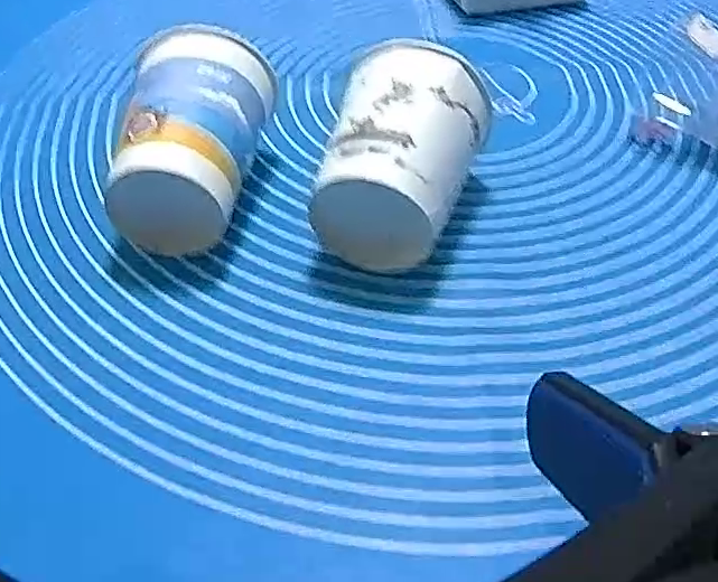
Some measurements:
Next: depth of the surface at (156, 9) minus depth of the surface at (590, 555). Answer in a sentence.
The distance from the camera to the surface at (156, 9) exceeds that to the surface at (590, 555) by 45.5 centimetres.
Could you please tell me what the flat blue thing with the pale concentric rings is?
It appears to be a mat or covering on the work surface.
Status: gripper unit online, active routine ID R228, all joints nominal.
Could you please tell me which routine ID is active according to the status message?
Routine R228
quick check: the blue mat at (261, 399) or the surface at (495, 148) closer to cam? Answer in a sentence.
For the blue mat at (261, 399) versus the surface at (495, 148), closer to the camera is the blue mat at (261, 399).
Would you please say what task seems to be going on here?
Possibly picking up paper cups
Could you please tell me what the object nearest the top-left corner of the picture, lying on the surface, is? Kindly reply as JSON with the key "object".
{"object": "paper cup"}
